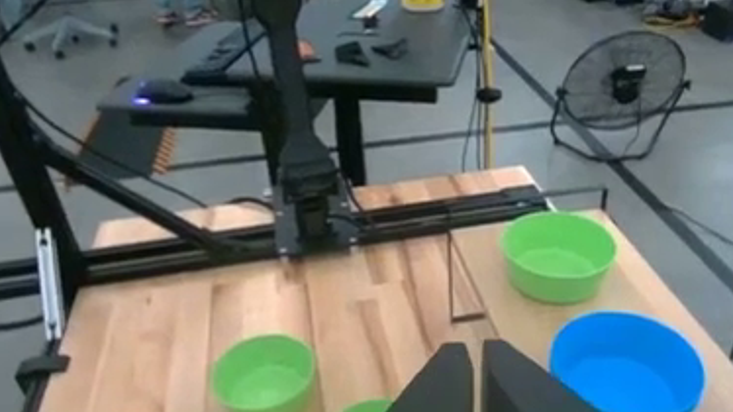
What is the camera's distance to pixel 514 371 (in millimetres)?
87

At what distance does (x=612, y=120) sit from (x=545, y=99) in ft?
2.140

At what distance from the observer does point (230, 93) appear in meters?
1.397

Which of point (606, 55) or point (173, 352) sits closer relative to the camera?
point (173, 352)

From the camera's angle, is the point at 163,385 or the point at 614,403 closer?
the point at 614,403

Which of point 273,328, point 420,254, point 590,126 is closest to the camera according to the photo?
point 273,328

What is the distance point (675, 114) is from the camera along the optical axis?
125.63 inches

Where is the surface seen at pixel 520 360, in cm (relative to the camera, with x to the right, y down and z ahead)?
(2.3, 2.3, 9.2)

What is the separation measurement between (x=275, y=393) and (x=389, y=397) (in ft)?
0.439

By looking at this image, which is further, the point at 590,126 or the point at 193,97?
the point at 590,126

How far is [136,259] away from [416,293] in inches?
16.92

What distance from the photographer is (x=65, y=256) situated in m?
0.922

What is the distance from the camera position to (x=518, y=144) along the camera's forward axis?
3078 millimetres

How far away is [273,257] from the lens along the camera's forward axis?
3.246 feet

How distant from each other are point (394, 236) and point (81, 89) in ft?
11.690

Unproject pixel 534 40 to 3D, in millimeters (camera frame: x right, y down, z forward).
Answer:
(1136, -1108, 4303)

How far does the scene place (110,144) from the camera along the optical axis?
10.809 ft

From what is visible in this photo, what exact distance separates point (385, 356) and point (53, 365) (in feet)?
1.366

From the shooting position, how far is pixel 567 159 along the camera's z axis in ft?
9.517

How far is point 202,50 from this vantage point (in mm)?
1596

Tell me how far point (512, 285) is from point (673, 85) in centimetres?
251.0

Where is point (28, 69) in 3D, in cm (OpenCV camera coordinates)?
(-219.2, -87.4, 439.4)

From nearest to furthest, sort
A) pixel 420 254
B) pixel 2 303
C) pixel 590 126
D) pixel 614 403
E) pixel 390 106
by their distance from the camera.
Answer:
pixel 614 403 < pixel 420 254 < pixel 2 303 < pixel 590 126 < pixel 390 106
